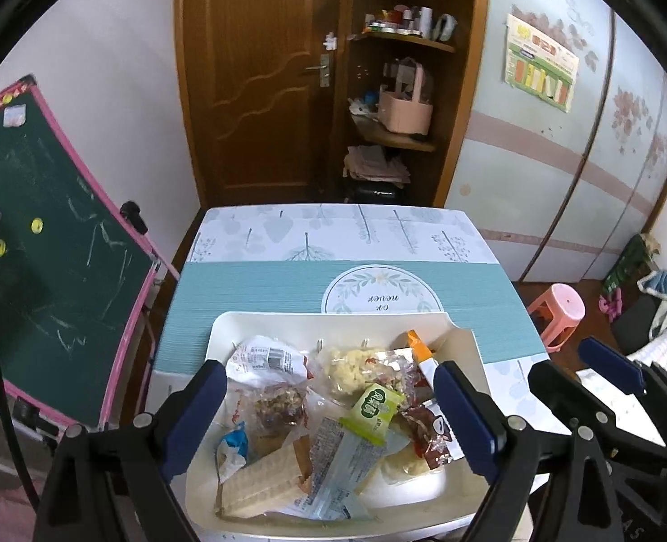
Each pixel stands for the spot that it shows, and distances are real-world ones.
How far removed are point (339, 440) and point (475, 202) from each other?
112.2 cm

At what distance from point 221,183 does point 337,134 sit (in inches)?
30.67

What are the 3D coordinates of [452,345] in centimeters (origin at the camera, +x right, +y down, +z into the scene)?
(16.1, 9.9, 34.1)

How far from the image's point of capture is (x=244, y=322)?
31.4 cm

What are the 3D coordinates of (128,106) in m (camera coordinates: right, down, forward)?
(-0.804, -0.681, 0.729)

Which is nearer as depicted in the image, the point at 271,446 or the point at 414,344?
the point at 271,446

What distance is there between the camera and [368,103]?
1.205 meters

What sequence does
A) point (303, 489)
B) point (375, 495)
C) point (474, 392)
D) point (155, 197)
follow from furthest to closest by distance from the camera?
point (155, 197), point (375, 495), point (303, 489), point (474, 392)

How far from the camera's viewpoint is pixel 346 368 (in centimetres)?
31.0

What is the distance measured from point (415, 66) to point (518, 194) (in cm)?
70.3

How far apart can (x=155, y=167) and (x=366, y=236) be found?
1.111m

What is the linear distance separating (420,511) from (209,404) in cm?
29.7

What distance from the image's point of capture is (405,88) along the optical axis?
103.7cm

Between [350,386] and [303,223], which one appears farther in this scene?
[303,223]

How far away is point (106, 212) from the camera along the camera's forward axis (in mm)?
492

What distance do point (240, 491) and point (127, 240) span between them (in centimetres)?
63.3

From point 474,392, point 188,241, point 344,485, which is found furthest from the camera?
point 188,241

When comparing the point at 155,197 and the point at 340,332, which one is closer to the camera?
the point at 340,332

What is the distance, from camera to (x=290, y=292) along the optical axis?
1.464ft

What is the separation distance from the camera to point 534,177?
94.6cm

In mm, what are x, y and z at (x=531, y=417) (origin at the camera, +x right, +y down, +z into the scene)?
(305, 215, 297)

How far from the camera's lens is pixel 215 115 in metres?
1.272

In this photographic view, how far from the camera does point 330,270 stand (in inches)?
19.19
